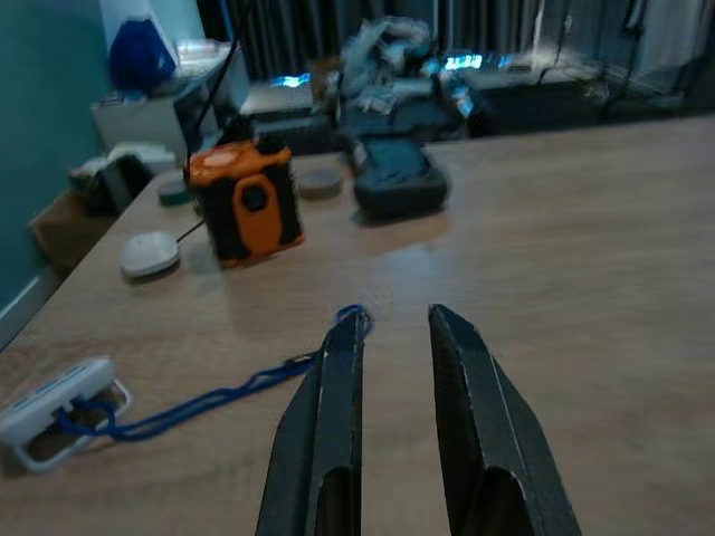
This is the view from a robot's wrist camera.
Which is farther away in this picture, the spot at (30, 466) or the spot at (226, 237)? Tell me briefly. The spot at (226, 237) is further away.
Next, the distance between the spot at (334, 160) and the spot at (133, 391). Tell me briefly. 45.4 centimetres
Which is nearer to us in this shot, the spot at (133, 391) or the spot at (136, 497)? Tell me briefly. The spot at (136, 497) is the nearer one.
